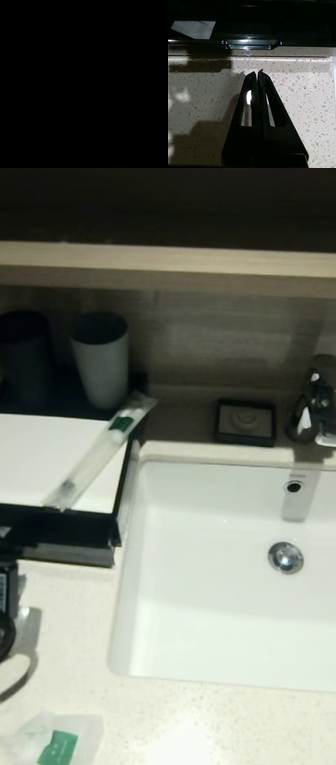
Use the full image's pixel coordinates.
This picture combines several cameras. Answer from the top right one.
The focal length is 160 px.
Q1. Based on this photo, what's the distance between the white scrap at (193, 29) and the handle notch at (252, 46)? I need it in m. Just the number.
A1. 0.068

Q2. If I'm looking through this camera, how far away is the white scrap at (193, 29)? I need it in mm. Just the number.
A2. 160

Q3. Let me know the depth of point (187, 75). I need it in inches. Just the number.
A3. 6.8

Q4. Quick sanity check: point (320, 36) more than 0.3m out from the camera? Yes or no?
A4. No.

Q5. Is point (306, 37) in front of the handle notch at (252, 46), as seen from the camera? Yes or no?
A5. No.

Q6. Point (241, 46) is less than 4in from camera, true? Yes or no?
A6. No.

